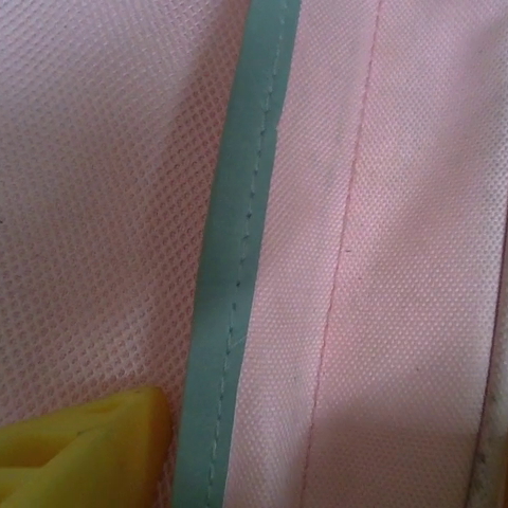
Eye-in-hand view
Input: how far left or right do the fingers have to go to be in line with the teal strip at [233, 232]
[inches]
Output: About 0.6 inches to the left, I think.
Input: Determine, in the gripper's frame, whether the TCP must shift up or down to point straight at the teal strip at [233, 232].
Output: Move the gripper up.
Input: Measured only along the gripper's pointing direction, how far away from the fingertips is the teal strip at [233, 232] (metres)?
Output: I'd say 0.006 metres.
